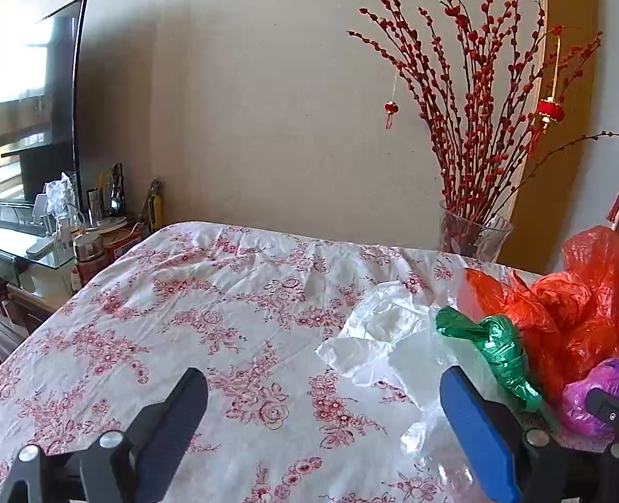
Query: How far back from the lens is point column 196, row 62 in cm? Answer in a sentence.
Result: The camera is separated from point column 196, row 62 by 75.4 centimetres.
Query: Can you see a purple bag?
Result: Yep.
